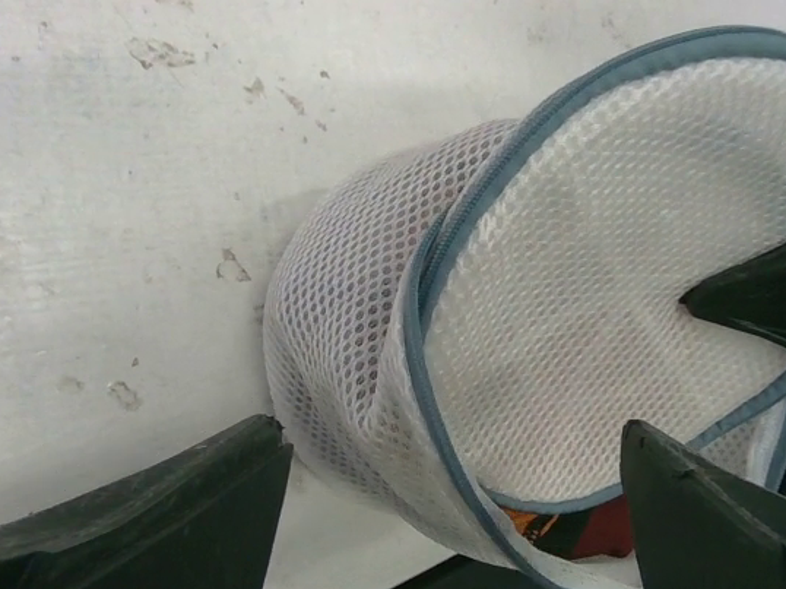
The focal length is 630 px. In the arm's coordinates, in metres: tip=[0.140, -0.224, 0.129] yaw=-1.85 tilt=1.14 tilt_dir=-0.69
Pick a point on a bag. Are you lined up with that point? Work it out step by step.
Bag: at (481, 329)
Going straight down, the gripper lands at: (449, 430)
Gap right in the image ≈ 0.015 m
Gap up in the image ≈ 0.025 m
Image right, in the arm's axes = (cos(yaw), sin(yaw)) = (cos(-1.85), sin(-1.85)) = (-0.276, -0.961)
Image up, in the arm's axes = (-sin(yaw), cos(yaw)) = (0.961, -0.276)
Move = gap right × image right + gap up × image up = 0.015 × (-0.276, -0.961) + 0.025 × (0.961, -0.276) = (0.020, -0.021) m
Target = tip + move = (0.140, -0.224) + (0.020, -0.021) = (0.160, -0.245) m
Length of the move = √(0.020² + (-0.021)²) = 0.029 m
Lined up (within 0.02 m)? 0.029 ≥ 0.02, so no
